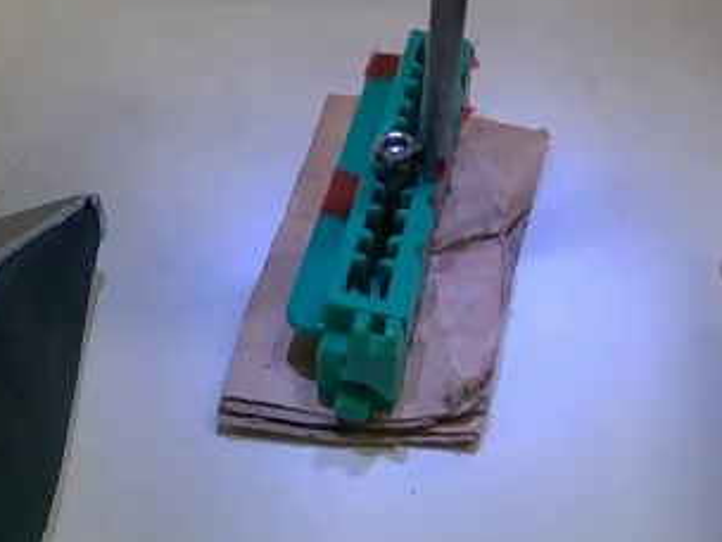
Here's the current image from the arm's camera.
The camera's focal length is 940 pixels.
**Question:** For the small green-and-brown block seen at column 390, row 246 and the spot at pixel column 233, row 93, which is farther from the camera?
**Answer:** spot at pixel column 233, row 93

**Question:** Please report the distance between the lens and the spot at pixel column 22, row 293. Report lengths in millimetres. Just the number.
**Answer:** 81

**Question:** Which is further into the scene, the spot at pixel column 46, row 355 or the spot at pixel column 229, row 10?
**Answer:** spot at pixel column 229, row 10

**Question:** Give me the depth of the spot at pixel column 533, row 350. Report lengths in millimetres. Just the number.
**Answer:** 102

**Question:** Pick the farther one: the spot at pixel column 597, row 43 or the spot at pixel column 483, row 490.
**Answer:** spot at pixel column 597, row 43

